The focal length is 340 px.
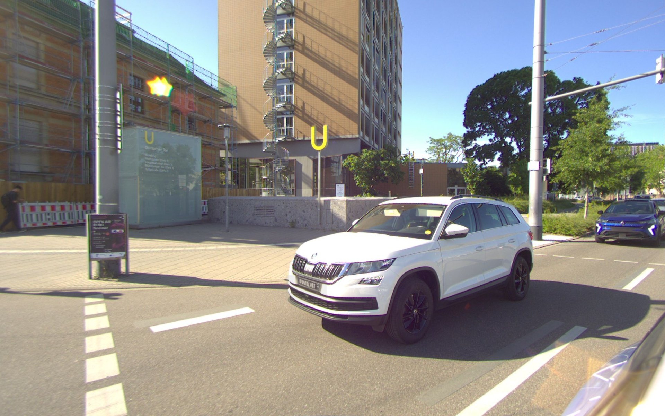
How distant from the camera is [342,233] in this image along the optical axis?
4873mm

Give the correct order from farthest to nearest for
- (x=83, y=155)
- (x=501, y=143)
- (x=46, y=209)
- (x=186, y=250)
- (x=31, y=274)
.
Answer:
(x=501, y=143), (x=83, y=155), (x=46, y=209), (x=186, y=250), (x=31, y=274)

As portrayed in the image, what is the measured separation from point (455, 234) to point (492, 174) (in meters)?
59.4

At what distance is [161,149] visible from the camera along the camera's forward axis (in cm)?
1526

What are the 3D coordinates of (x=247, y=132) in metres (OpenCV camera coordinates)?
(-9.70, -8.25, 41.30)

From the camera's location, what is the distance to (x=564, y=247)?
38.0 ft

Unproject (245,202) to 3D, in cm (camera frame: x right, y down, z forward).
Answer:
(-409, -7, 1705)

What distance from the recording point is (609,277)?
714cm

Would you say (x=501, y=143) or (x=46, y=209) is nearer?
(x=46, y=209)

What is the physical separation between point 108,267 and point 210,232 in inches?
255

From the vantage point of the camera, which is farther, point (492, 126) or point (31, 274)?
point (492, 126)

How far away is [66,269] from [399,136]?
6974cm

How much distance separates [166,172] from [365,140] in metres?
28.1

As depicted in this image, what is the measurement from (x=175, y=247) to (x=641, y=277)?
11.2 meters

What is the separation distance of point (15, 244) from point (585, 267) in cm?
1559

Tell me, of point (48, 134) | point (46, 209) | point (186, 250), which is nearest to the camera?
point (186, 250)

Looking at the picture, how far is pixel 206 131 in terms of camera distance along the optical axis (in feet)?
104

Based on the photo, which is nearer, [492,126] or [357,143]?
[357,143]

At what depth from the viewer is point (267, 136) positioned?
40.5 metres

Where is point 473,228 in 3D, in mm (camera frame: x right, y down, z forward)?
(1959, 323, 4625)

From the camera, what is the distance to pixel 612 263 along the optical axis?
8.56 m

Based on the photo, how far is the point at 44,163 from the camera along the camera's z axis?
18856 millimetres

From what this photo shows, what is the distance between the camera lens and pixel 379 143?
50.5 m
